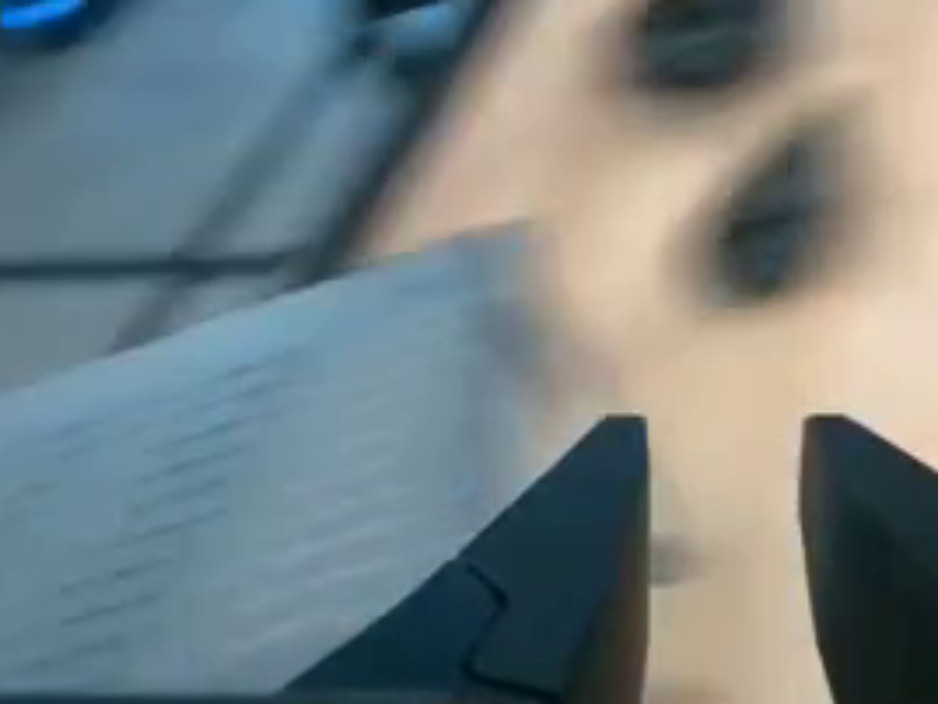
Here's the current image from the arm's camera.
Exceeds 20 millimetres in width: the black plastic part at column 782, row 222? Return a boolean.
true

